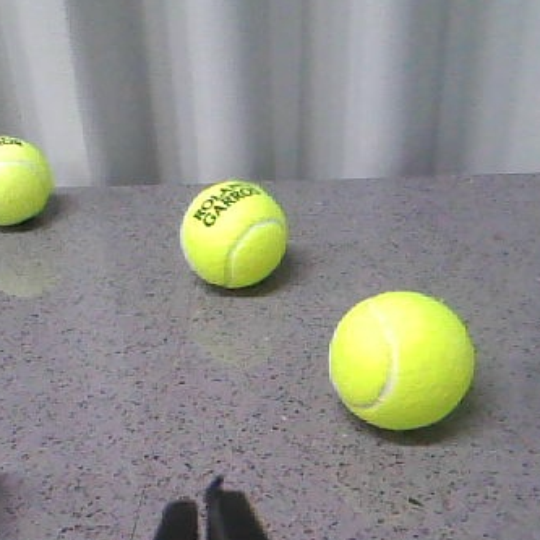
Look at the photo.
1. width check, the tennis ball @ [401, 355] vs 13cm: is it wider
(Y/N)
N.
2. Please report the distance between the lens and the tennis ball @ [401, 355].
About 35.8cm.
